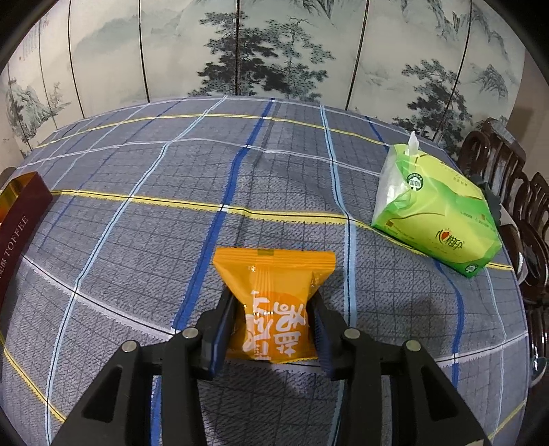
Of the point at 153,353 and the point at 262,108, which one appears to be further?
the point at 262,108

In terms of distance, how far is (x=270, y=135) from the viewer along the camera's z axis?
264 mm

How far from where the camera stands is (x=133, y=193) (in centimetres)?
18.1

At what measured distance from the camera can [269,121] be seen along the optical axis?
0.974ft

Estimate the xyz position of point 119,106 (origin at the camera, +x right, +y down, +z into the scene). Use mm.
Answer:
(-831, -721, 768)

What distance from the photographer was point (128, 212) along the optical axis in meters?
0.165

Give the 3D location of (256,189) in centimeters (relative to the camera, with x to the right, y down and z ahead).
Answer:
(-1.2, -4.3, 18.5)

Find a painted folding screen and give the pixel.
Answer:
[275, 48]

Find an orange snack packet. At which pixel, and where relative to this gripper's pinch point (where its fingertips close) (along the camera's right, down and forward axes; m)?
(275,292), offset (0.001, -0.012, -0.035)

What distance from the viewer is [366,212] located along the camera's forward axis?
0.609 feet

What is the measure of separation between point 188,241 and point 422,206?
0.184 m

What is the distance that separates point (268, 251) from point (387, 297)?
94 mm

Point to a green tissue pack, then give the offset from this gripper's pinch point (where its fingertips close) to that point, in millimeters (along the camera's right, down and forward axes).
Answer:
(439,213), offset (134, -56, -2)

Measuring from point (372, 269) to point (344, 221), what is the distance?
4.2 cm

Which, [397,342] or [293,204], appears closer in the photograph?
[397,342]

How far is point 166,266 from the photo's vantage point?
0.447ft

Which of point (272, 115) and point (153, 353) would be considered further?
point (272, 115)

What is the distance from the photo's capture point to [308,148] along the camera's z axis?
248mm

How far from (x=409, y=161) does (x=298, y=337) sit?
16.4 cm

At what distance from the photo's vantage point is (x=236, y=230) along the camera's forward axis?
159 millimetres
